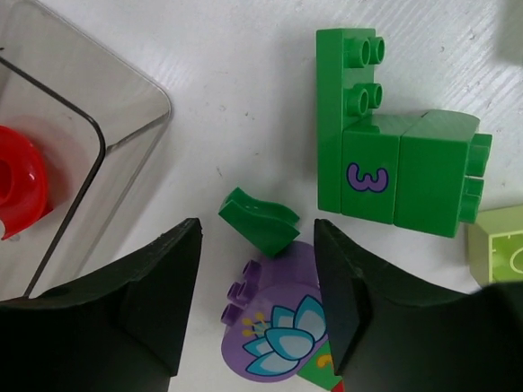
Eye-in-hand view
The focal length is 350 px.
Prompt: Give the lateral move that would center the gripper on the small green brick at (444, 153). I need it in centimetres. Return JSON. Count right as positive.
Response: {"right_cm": 5.7}

